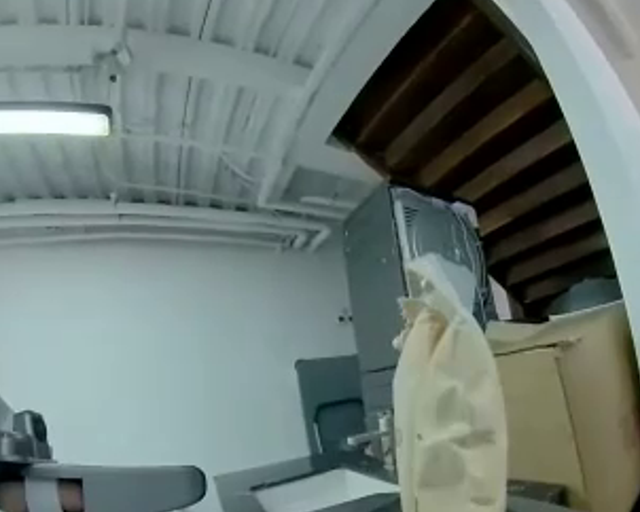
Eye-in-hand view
how far is it pixel (149, 384) to pixel (236, 98)
In cm, please.

Roughly 210 centimetres.

In this picture, how far from the camera is pixel (162, 462)? In cm, please.

Approximately 219 centimetres.

What's the camera's distance to pixel (556, 159)? In cm, please.

Depth: 162 centimetres.

Find the distance between pixel (149, 384) and the camera. In cm, please.

It's 243 centimetres away.

distance camera pixel (420, 223)
In cm, please.

I'd say 144 centimetres.

Of pixel (236, 98) and pixel (634, 314), which is a longer way from the camera?

Pixel (236, 98) is the more distant one.

Along the viewing direction, how far away is pixel (393, 125)? In cm, please.

Roughly 212 centimetres from the viewpoint.

